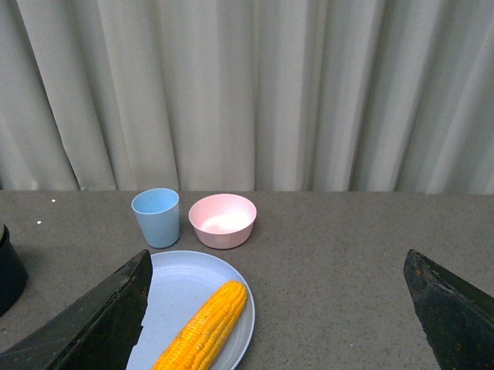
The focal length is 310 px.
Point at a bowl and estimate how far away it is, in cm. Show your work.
Pixel: (221, 219)
Edge pixels: (190, 221), (253, 221)
Span in pixels = 253 - 190 = 63 px
True span ≈ 11.5 cm
Depth = focal length * true span / span in pixels = 310 * 11.5 / 63 = 56.6 cm
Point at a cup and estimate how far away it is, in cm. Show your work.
Pixel: (155, 206)
Edge pixels: (155, 189), (155, 247)
Span in pixels = 247 - 189 = 58 px
True span ≈ 10.4 cm
Depth = focal length * true span / span in pixels = 310 * 10.4 / 58 = 55.6 cm
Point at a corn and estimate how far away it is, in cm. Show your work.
Pixel: (196, 346)
Edge pixels: (190, 320), (221, 346)
Span in pixels = sqrt((221 - 190)^2 + (346 - 320)^2) = 40 px
True span ≈ 4.6 cm
Depth = focal length * true span / span in pixels = 310 * 4.6 / 40 = 35.6 cm
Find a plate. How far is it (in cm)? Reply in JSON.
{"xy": [187, 277], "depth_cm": 47.1}
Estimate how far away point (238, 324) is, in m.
0.38
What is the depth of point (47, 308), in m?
0.43
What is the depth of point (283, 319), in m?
0.41
